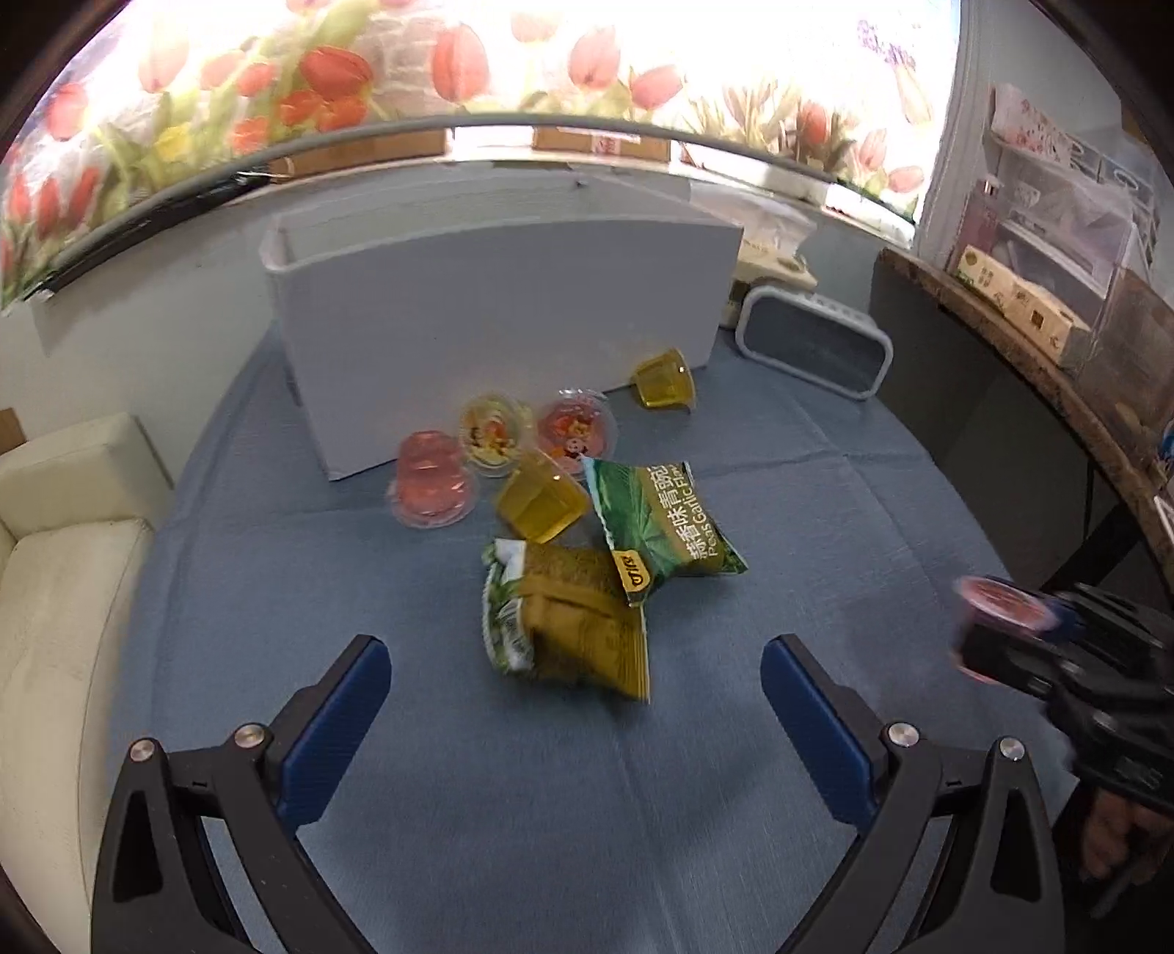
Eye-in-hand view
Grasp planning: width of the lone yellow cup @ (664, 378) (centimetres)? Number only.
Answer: 3.8
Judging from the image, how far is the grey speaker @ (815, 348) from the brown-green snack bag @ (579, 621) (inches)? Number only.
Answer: 12.2
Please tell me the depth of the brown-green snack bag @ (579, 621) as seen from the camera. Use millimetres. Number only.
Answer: 159
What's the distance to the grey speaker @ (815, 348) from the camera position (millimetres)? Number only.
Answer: 324
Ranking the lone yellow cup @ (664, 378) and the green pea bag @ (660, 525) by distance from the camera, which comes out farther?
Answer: lone yellow cup
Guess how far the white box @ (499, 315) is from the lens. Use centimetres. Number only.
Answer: 20.8
